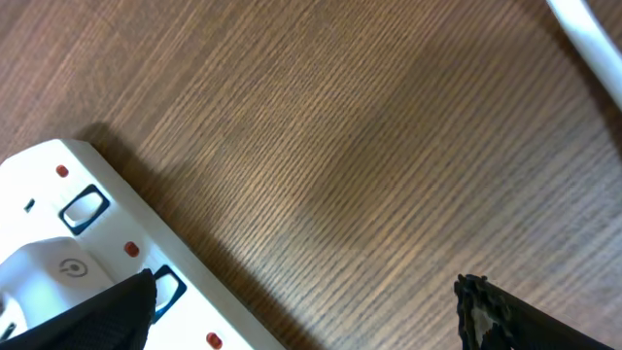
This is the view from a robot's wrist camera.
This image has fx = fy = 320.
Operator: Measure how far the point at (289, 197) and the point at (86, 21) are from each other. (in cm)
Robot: About 16cm
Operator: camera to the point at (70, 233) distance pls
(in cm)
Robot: About 14cm
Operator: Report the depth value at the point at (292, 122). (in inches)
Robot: About 6in
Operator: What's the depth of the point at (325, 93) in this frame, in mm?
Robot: About 144mm
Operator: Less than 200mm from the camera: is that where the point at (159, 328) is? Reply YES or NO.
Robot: YES
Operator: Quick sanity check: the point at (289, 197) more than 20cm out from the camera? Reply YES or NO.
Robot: NO
